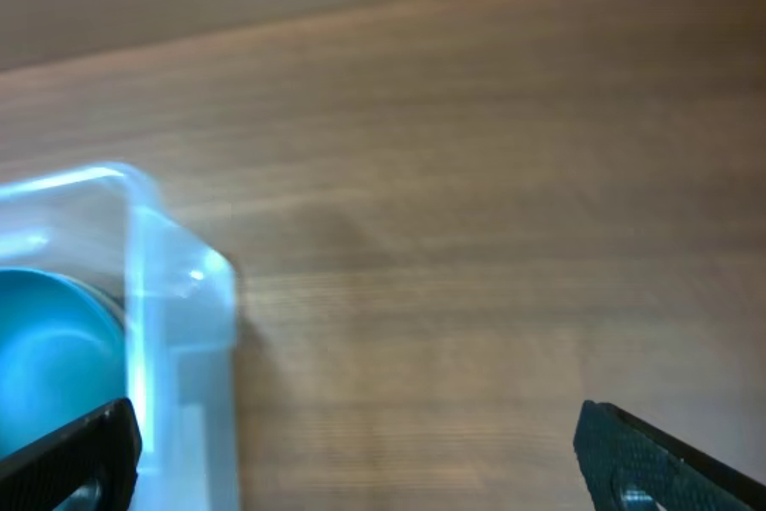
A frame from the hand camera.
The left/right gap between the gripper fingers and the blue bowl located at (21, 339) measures 0.258 m to the left.
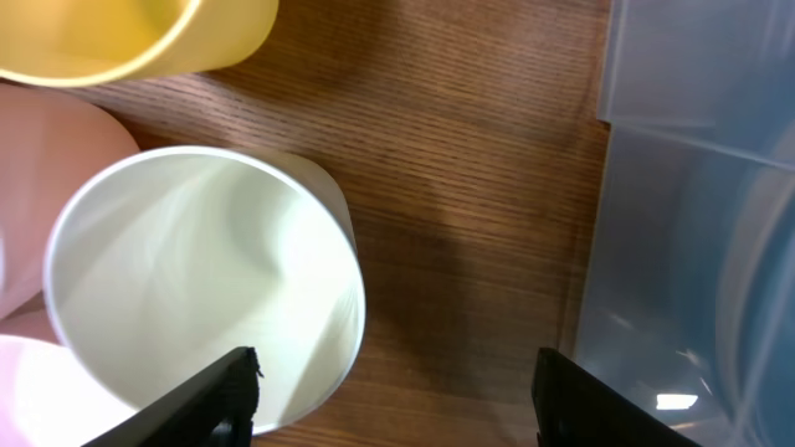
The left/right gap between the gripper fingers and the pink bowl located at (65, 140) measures 0.106 m to the left.
